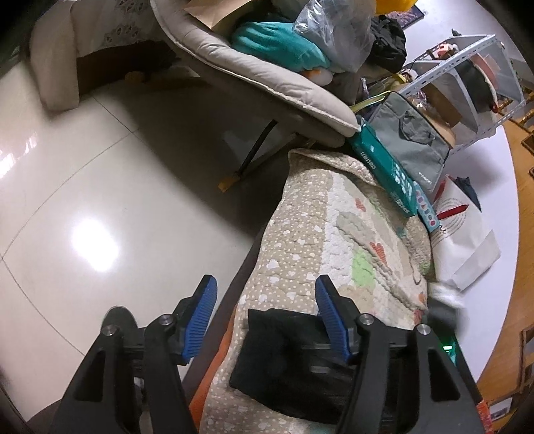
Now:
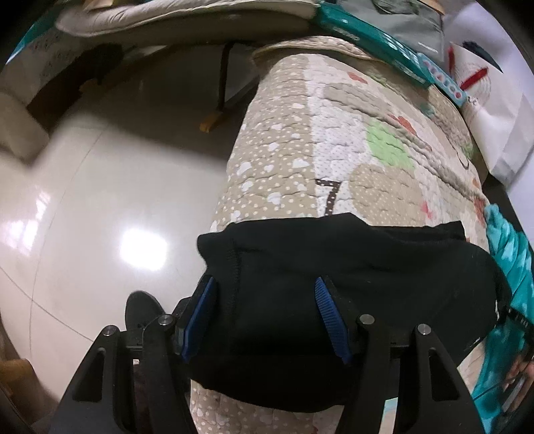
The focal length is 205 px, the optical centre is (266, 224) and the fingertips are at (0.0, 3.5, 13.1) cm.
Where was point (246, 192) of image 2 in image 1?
[273, 284]
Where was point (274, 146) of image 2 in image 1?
[297, 257]
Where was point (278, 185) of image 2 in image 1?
[295, 287]
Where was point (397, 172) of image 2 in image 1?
[362, 290]
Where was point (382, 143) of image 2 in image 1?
[360, 268]
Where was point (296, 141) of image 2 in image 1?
[311, 258]
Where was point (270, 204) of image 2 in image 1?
[288, 298]
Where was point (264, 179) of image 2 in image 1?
[286, 280]
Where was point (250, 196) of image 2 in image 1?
[275, 288]
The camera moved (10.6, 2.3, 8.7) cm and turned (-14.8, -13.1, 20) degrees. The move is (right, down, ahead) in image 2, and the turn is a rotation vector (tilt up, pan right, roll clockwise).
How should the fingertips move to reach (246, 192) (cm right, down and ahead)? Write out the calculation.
In image 1: (273, 284)
Lens distortion: small
Without the rotation = (273, 284) rotated by (14.8, 13.1, -20) degrees = (331, 217)
Disparity in x = 331 − 246 = 85 px
Pixels from centre = 331 − 266 = 65 px
Depth = (focal length × move right − pixels from centre × move ahead) / disparity = (205 × 10.6 − 65 × 8.7) / 85 = (2173 − 565.5) / 85 = 1607.5 / 85 = 18.9 cm
Right of the camera = (x − centre x) × depth / focal length = (246 − 266) × 18.9 / 205 = -1.8 cm
Down from the camera = (y − centre y) × depth / focal length = (192 − 224) × 18.9 / 205 = -3.0 cm
From the fingertips = (right, down, depth) − fingertips = (-1.8, -3.0, 18.9) − (0.0, 3.5, 13.1) = (-1.8, -6.5, 5.8) cm
If I closed now, would that point be between the fingertips? no
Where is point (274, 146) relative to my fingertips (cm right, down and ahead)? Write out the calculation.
In image 1: (297, 257)
Lens distortion: small
Without the rotation = (297, 257) rotated by (14.8, 13.1, -20) degrees = (348, 183)
Disparity in x = 348 − 274 = 74 px
Pixels from centre = 348 − 266 = 82 px
Depth = (focal length × move right − pixels from centre × move ahead) / disparity = (205 × 10.6 − 82 × 8.7) / 74 = (2173 − 713.4) / 74 = 1459.6 / 74 = 19.7 cm
Right of the camera ≈ 0.8 cm
Down from the camera ≈ -7.9 cm
From the fingertips = (right, down, depth) − fingertips = (0.8, -7.9, 19.7) − (0.0, 3.5, 13.1) = (0.8, -11.4, 6.6) cm
If I closed now, would that point be between the fingertips? no
